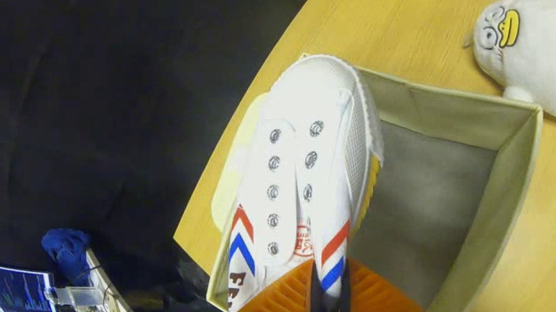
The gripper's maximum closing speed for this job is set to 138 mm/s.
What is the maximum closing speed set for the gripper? The maximum closing speed is set to 138 mm/s.
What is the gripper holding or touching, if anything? The gripper is holding a white lace-up style shoe with red and blue stripes.
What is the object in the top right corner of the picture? It is a white plush toy with a yellow beak and round glasses-like eyes.
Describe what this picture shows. A white sneaker with red and blue stripes is held by orange gripper fingers over an open fabric bin on a wooden table, with a white plush toy nearby.
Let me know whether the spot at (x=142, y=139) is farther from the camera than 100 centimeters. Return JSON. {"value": false}
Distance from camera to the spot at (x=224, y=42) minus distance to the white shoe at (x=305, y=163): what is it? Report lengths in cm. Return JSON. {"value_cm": 69.4}
